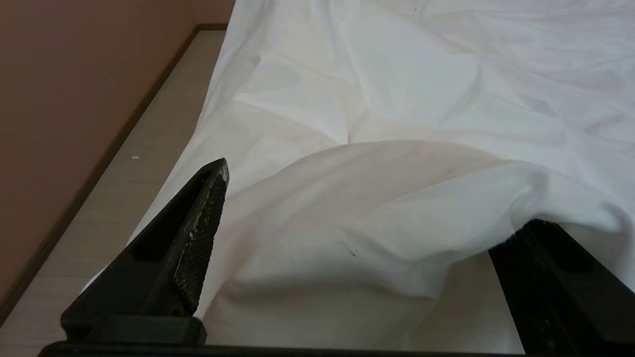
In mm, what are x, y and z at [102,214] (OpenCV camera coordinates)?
(-797, 121, 1189)

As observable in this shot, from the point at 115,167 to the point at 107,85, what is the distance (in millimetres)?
338

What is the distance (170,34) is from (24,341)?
1.498 metres

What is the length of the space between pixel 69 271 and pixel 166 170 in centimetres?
47.1

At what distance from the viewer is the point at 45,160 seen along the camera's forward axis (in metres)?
1.055

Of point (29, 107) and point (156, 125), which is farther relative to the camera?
point (156, 125)

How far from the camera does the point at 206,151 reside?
38.2 centimetres

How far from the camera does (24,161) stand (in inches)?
38.87

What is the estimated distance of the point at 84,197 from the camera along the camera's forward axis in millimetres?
1220

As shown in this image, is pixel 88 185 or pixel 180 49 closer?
pixel 88 185

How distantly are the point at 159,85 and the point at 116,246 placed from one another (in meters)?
0.905

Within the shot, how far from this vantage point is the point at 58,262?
3.534ft

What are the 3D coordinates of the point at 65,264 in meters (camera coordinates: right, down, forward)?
(-0.843, 0.275, 1.071)

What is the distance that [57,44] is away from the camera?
107.1 centimetres

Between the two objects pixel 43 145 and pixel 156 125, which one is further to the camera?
pixel 156 125

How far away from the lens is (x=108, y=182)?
1281 mm

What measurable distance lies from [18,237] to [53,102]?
446mm

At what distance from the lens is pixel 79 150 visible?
1.189 m

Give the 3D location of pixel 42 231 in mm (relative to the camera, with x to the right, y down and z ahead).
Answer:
(-913, 164, 1063)

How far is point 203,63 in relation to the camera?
176.7 cm

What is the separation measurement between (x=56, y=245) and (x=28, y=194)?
0.211m
